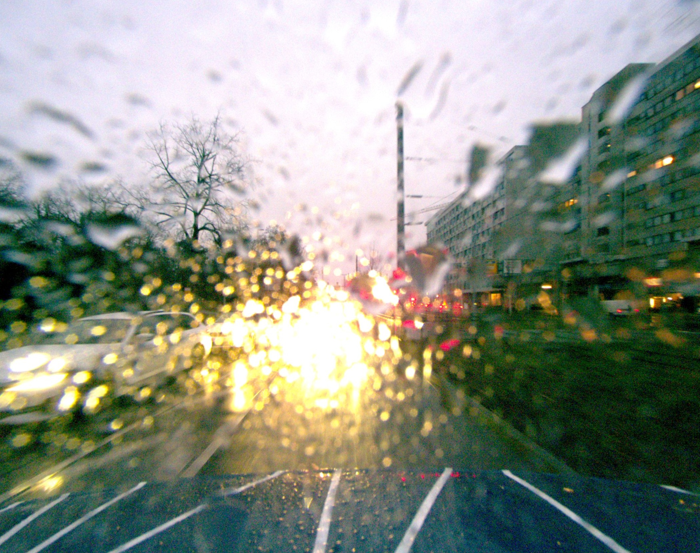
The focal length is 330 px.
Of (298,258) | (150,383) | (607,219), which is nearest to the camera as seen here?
(150,383)

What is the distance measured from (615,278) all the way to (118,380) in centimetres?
5383

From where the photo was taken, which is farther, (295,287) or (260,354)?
(295,287)

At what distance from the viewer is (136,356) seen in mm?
5366

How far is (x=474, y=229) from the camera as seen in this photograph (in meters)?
44.5

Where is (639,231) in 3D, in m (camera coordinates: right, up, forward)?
(44.97, 6.86, 53.37)

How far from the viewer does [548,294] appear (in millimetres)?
68826

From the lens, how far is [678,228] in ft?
156

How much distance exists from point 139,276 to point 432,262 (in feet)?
148

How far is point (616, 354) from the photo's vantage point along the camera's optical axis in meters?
10.6

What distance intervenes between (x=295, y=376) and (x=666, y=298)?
60.7 metres

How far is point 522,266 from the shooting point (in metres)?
44.4

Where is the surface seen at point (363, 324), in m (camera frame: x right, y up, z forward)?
(0.98, -3.60, 23.88)

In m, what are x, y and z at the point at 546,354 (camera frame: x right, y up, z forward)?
(6.19, -2.49, 10.34)

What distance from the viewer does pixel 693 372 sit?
26.2 ft

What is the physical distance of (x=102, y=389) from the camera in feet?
14.8

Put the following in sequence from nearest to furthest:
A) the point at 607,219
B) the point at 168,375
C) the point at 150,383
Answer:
the point at 150,383 < the point at 168,375 < the point at 607,219

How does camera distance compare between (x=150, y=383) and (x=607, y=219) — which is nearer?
(x=150, y=383)

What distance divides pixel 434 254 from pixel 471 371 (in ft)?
128

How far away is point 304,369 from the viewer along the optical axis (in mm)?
6289

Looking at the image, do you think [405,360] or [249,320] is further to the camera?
[249,320]

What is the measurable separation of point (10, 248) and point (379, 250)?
1153 inches

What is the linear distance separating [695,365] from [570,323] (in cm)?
1720
